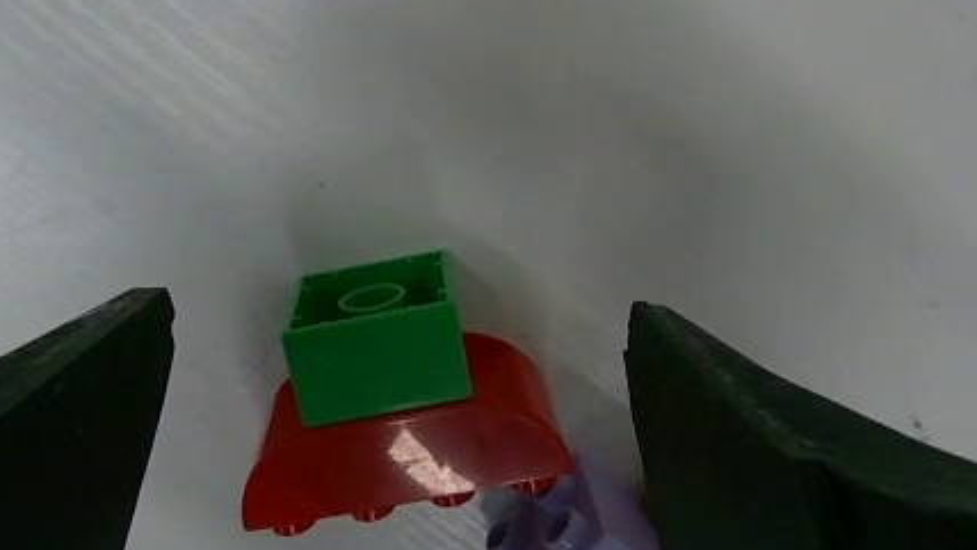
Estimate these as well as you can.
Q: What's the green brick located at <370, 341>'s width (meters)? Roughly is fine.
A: 0.03 m
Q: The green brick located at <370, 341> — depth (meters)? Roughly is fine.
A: 0.16 m
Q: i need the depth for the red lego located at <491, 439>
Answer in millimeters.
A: 165 mm
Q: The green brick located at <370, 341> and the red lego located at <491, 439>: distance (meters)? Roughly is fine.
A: 0.03 m
